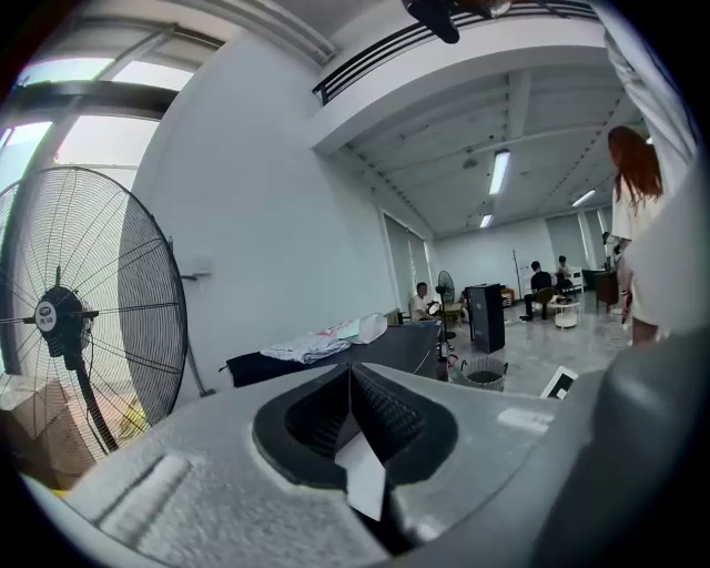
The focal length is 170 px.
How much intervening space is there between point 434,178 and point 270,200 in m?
2.478

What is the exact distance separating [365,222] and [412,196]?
1.613 m

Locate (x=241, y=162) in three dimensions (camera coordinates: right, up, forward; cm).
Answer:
(-66.1, 70.2, 75.5)

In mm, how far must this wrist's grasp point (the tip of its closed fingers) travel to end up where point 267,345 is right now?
843

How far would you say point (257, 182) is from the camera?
2.762ft

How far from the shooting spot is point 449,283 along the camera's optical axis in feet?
9.738

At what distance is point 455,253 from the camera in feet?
13.710

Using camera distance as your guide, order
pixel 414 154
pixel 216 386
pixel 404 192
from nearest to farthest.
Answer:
1. pixel 216 386
2. pixel 414 154
3. pixel 404 192

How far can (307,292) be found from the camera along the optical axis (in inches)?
40.80

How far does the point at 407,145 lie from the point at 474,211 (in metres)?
3.036

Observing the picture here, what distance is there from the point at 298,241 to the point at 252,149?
27.56 inches

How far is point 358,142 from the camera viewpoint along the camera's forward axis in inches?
59.27

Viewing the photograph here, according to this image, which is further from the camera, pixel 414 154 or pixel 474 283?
pixel 474 283

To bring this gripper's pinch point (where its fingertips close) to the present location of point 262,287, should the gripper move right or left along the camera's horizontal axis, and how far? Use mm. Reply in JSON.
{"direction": "left", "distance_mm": 478}

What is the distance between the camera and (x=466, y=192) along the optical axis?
2638 millimetres

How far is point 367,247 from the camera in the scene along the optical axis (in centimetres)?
174.0

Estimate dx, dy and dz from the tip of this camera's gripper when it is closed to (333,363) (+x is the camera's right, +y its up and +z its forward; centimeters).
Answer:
(-6.0, -16.2, 29.9)

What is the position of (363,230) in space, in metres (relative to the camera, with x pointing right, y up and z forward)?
(0.106, 0.542, 1.731)

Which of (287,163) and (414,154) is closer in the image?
(287,163)

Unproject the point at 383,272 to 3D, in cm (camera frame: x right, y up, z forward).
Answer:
(35.2, 10.3, 194.0)

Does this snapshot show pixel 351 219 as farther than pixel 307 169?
Yes

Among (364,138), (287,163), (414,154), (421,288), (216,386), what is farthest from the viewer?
(421,288)

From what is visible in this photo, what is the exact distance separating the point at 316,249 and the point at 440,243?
14.114ft

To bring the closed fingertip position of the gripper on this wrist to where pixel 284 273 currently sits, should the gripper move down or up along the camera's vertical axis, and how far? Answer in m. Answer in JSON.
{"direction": "up", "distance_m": 0.097}

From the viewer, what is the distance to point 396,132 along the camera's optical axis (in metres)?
1.393

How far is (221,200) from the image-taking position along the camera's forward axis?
2.190 feet

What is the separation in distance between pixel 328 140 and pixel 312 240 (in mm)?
959
